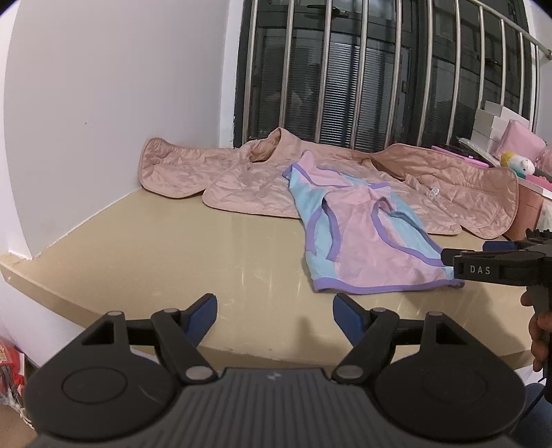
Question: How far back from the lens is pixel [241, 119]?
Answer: 94.8 centimeters.

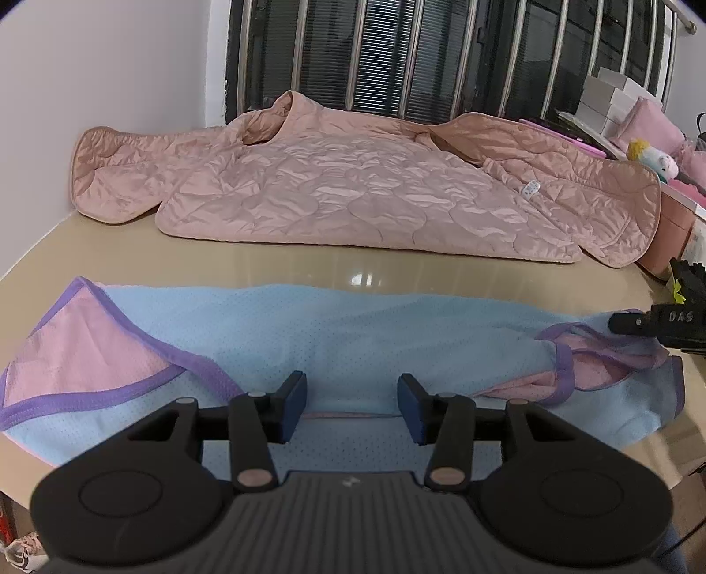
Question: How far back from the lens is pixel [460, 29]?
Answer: 58.4 centimeters.

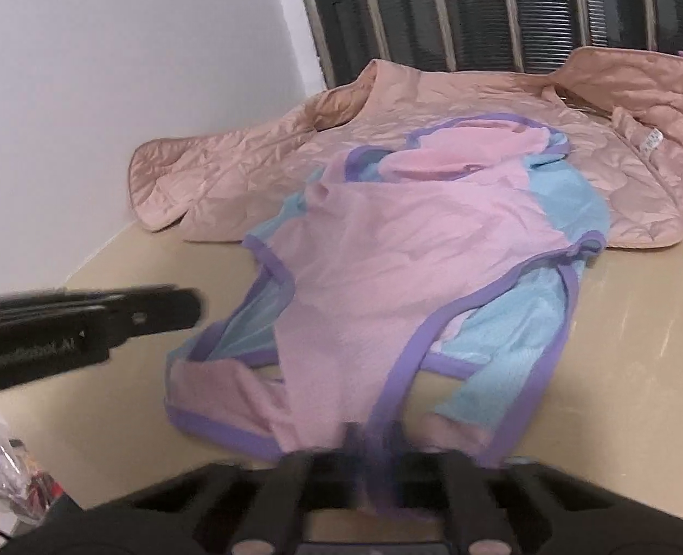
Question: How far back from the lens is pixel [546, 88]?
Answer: 59.2 centimeters.

